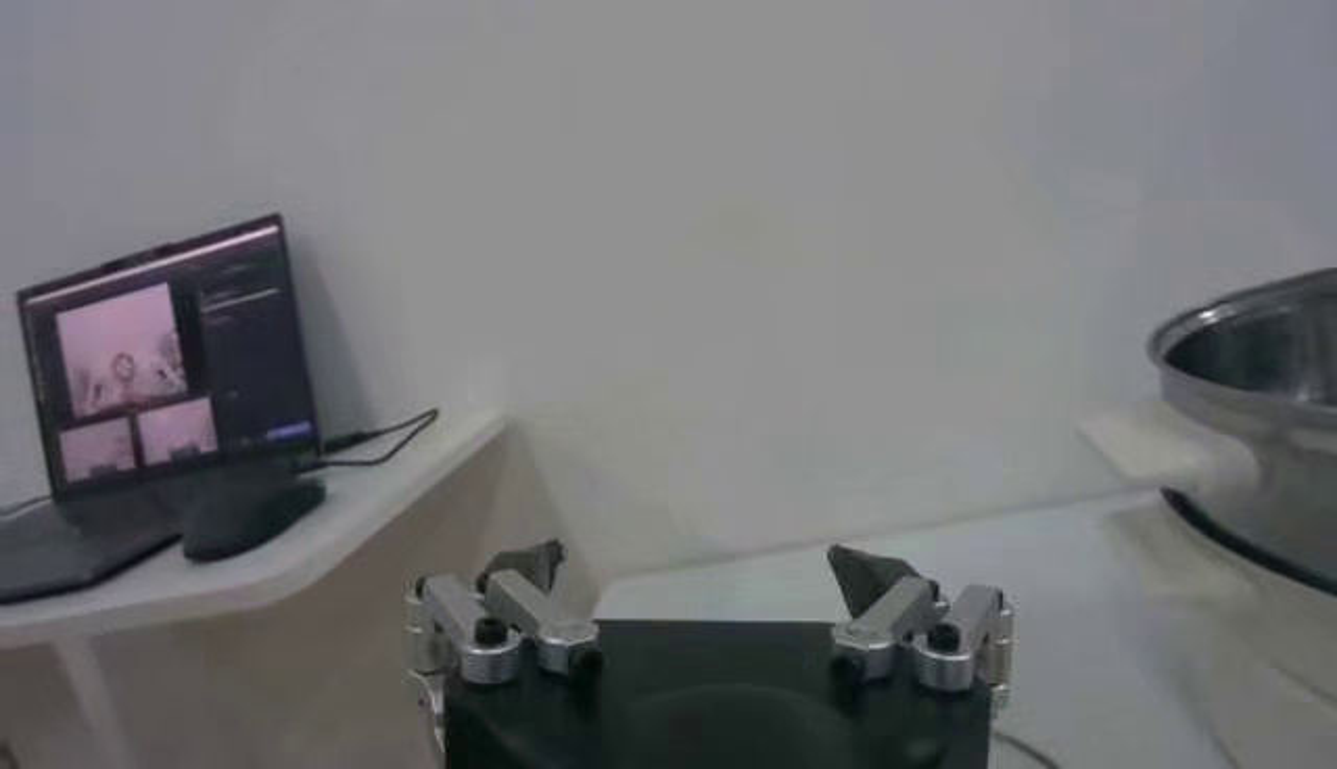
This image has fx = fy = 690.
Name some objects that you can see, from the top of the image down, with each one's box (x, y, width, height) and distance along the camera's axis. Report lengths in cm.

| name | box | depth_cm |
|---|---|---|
| black laptop | [0, 215, 320, 387] | 75.1 |
| silver metal pot | [1149, 270, 188, 323] | 38.2 |
| black computer mouse | [182, 479, 144, 83] | 46.1 |

